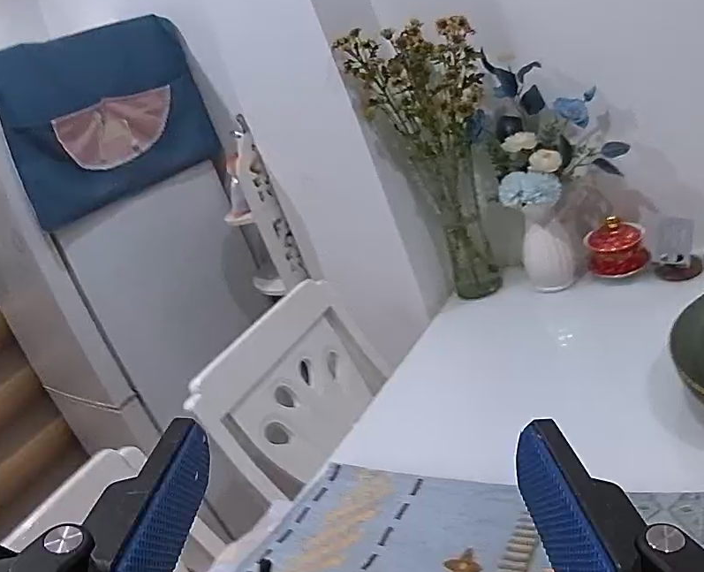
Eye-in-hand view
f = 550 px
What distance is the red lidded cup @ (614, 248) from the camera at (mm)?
884 millimeters.
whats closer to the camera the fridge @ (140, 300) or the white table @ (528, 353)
The white table.
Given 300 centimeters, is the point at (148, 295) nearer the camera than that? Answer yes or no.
Yes.
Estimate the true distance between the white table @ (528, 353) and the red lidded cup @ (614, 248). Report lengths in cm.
25.8 centimeters.
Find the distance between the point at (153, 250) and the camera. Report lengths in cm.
122.8 centimeters.
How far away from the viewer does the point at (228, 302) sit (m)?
1.389 meters.
